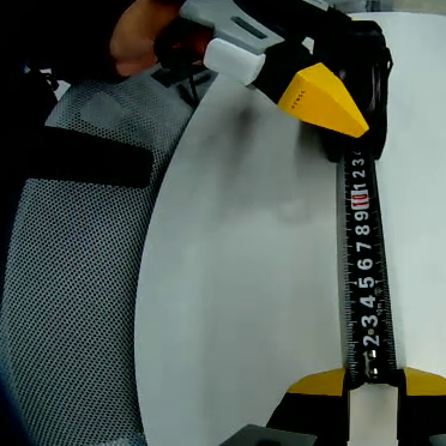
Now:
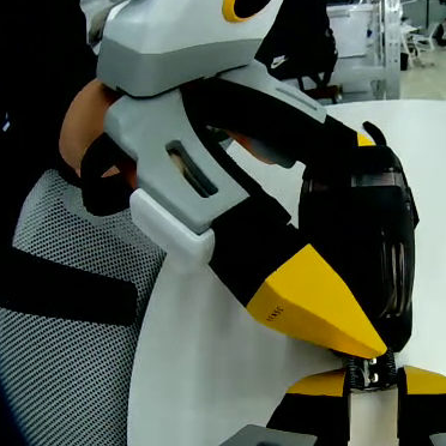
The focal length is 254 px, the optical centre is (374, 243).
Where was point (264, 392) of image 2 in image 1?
[270, 211]
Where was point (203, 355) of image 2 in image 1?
[217, 197]
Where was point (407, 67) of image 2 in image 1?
out of view
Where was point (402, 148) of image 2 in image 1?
[391, 45]
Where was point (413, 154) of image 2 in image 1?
[400, 49]
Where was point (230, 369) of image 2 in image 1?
[241, 201]
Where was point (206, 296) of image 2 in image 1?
[221, 155]
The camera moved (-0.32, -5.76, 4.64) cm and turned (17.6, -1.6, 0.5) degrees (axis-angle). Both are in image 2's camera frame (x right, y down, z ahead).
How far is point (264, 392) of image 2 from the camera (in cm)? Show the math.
Match in image 1: (270, 211)
Lens distortion: too large to triangulate
Estimated depth ≈ 12.0 cm
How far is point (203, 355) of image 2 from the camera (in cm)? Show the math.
Match in image 1: (217, 197)
Lens distortion: too large to triangulate
Estimated depth ≈ 13.2 cm
